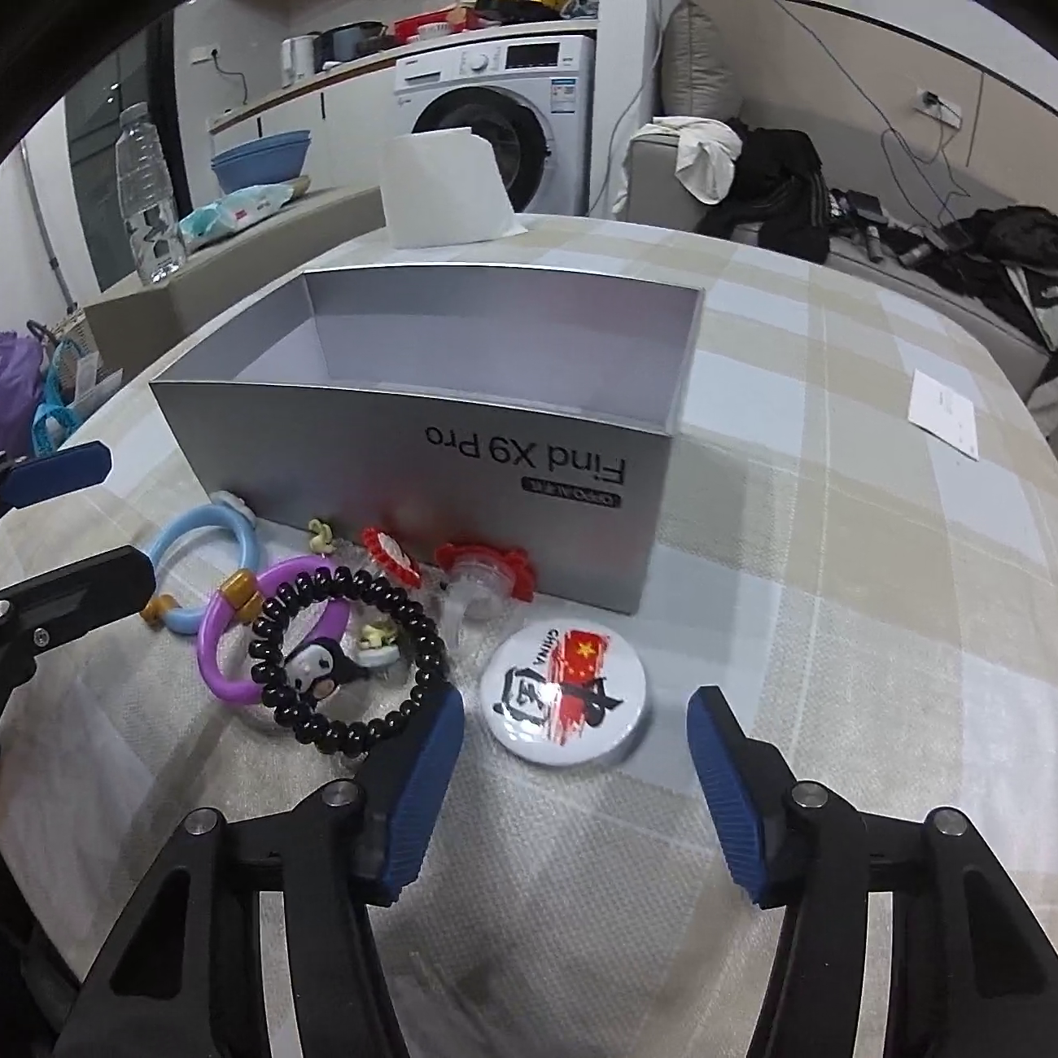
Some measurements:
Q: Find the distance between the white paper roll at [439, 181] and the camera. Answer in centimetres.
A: Close to 34.3 cm.
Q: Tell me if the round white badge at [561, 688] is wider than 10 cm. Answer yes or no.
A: No
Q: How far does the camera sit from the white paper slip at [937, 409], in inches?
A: Looks like 9.5 in.
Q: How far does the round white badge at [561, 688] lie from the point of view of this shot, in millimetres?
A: I'd say 123 mm.
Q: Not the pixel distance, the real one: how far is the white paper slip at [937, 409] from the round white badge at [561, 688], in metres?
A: Around 0.283 m, point to point.
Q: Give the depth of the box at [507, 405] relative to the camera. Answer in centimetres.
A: Around 10.1 cm.
